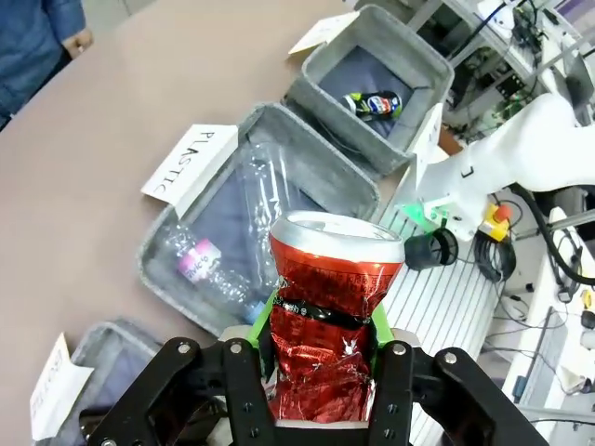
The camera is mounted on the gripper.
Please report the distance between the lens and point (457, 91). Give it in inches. About 71.5in.
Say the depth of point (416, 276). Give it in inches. About 28.7in.
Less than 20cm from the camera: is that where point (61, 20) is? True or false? False.
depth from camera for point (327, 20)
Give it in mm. About 559mm.
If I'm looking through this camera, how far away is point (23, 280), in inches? About 14.4in.
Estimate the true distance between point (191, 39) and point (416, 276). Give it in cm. About 67.7cm.
